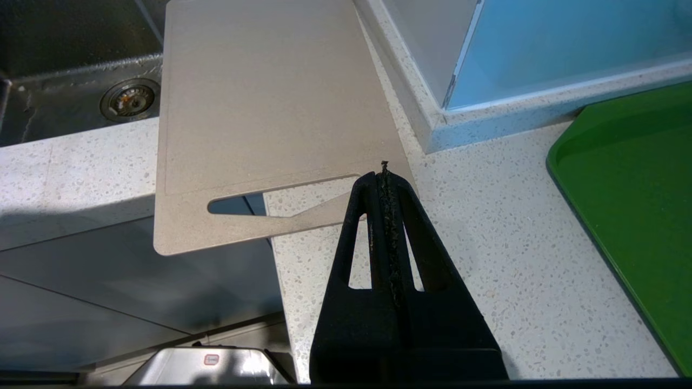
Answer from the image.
Quick sanity check: pixel x=126, y=328 more than 50 cm out from the camera? Answer yes or no.
Answer:
yes
What distance is pixel x=514, y=109 from the camera at? Tell me briefly.
Answer:
In this image, the depth of pixel x=514, y=109 is roughly 33.3 cm.
Looking at this photo, what's the depth of pixel x=547, y=196? Tell me briefly.
Answer:
Seen from the camera, pixel x=547, y=196 lies at a depth of 33.2 cm.
distance camera the green tray at x=638, y=205
Tell me briefly.
Answer:
In camera coordinates, the green tray at x=638, y=205 has a depth of 32.9 cm.
Tell me how far it is between pixel x=547, y=196 and the green tray at x=638, y=205. Tell me briefly.
Answer:
The 3D distance between pixel x=547, y=196 and the green tray at x=638, y=205 comes to 8.6 cm.
Pixel x=174, y=201 is how far from the camera? Tell me briefly.
Answer:
The camera sees pixel x=174, y=201 at a depth of 33.0 cm.
What depth would a depth sensor at the camera report for pixel x=65, y=45? Tell me briefly.
Answer:
Relative to the camera, pixel x=65, y=45 sits at a depth of 67.3 cm.
